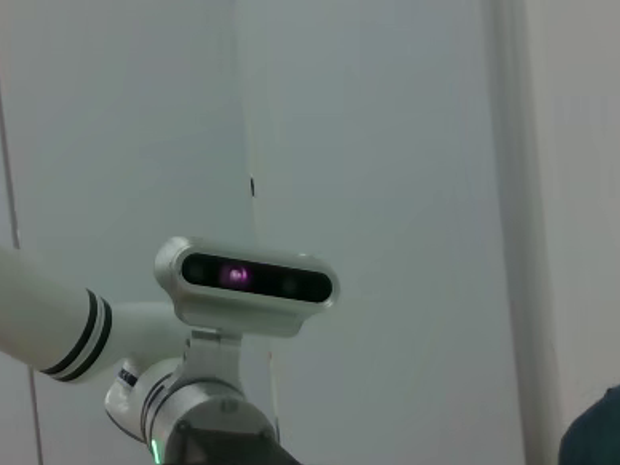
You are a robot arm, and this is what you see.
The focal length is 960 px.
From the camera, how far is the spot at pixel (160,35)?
1.5 m, roughly.
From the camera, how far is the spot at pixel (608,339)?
1.2 m, roughly.
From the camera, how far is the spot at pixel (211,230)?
1.5 m, roughly.
